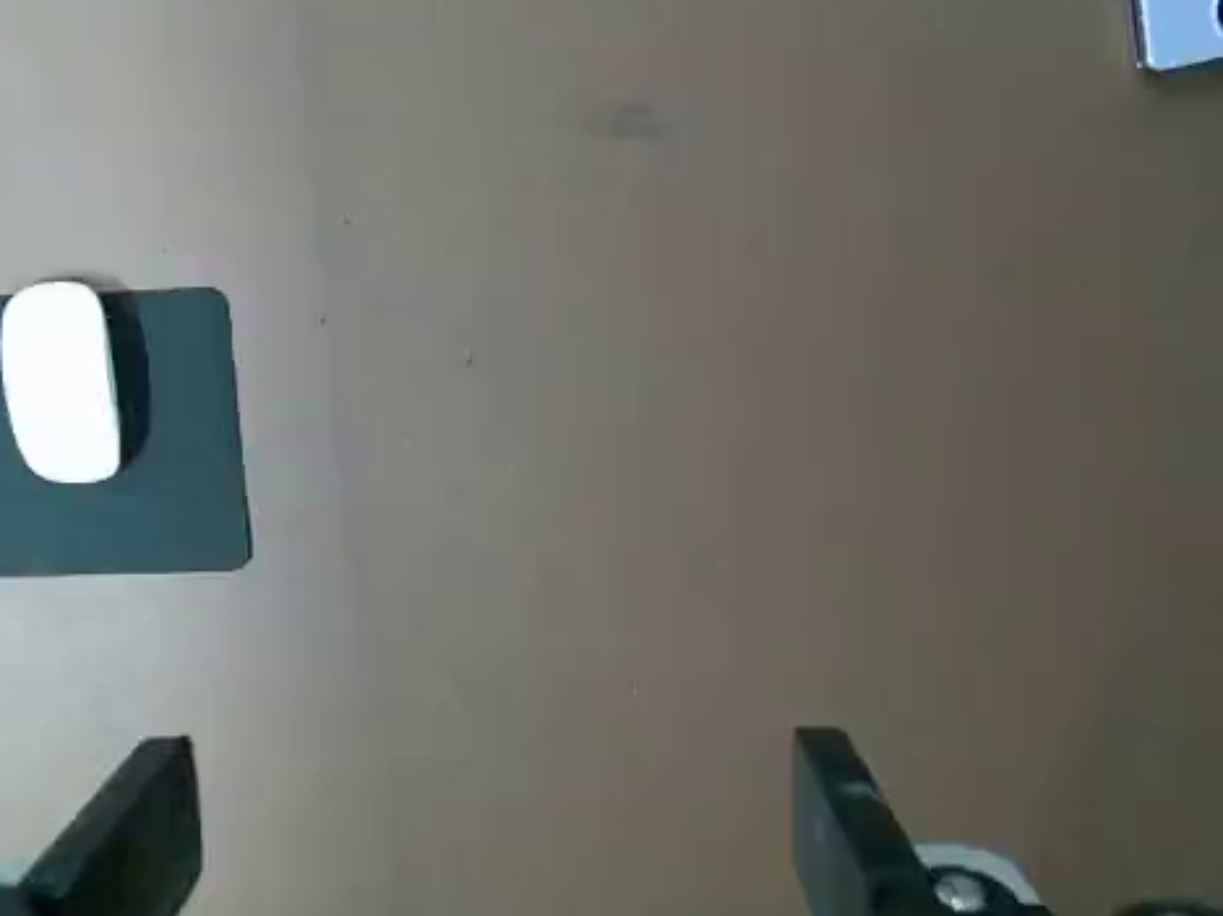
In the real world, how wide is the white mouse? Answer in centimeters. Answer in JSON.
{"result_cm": 6.5}

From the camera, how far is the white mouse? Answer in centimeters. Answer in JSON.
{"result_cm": 55.3}

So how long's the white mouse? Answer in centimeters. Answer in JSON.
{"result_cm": 11.2}

